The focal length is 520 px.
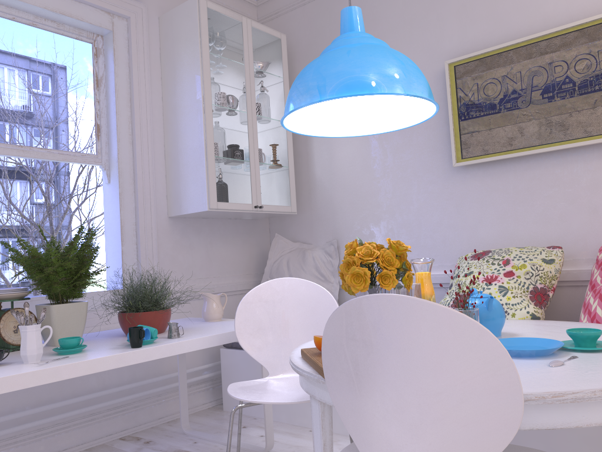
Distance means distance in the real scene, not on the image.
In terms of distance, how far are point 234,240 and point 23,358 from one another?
2.06 meters

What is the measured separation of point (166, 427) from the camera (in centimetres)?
300

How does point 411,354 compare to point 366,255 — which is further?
point 366,255

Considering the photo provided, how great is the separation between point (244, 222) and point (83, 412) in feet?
5.47

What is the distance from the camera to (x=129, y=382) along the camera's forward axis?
302 cm

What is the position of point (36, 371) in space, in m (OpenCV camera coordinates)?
(-0.84, 0.46, 1.66)

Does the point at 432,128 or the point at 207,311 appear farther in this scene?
the point at 432,128

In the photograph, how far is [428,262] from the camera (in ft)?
5.77

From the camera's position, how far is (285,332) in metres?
2.19

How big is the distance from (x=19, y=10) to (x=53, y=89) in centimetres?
44

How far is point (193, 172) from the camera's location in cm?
316

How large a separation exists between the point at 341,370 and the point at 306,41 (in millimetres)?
3186

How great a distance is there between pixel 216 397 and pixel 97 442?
0.86 meters

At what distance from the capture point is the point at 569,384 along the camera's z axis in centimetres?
107

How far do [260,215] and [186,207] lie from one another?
578 mm

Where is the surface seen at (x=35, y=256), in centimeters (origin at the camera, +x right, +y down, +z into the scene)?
(-105, 12, 207)

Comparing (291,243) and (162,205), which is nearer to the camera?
(162,205)

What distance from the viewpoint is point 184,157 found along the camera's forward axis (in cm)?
322

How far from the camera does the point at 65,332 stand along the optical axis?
218cm

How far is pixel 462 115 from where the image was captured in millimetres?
3003

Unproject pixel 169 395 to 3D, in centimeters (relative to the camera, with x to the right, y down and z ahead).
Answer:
(-81, 104, 320)

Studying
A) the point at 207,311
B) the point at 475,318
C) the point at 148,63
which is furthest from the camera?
the point at 148,63

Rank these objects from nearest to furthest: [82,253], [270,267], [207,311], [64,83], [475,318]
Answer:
1. [475,318]
2. [82,253]
3. [207,311]
4. [64,83]
5. [270,267]
